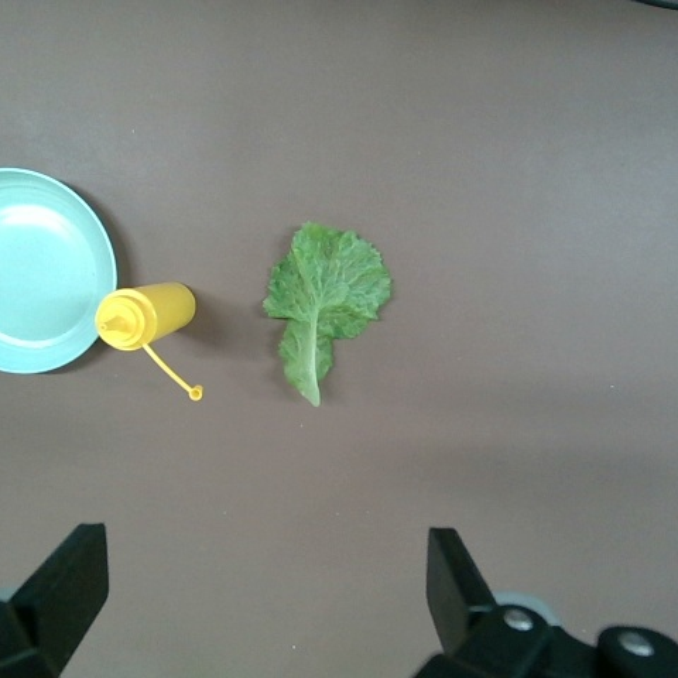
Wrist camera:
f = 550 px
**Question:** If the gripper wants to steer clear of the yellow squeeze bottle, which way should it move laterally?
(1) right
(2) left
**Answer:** (1) right

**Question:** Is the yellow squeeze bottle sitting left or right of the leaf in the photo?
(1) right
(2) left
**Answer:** (2) left

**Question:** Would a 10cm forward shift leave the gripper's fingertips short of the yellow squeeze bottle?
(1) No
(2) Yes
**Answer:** (2) Yes

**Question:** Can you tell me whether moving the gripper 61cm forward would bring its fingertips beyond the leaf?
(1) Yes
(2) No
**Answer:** (1) Yes

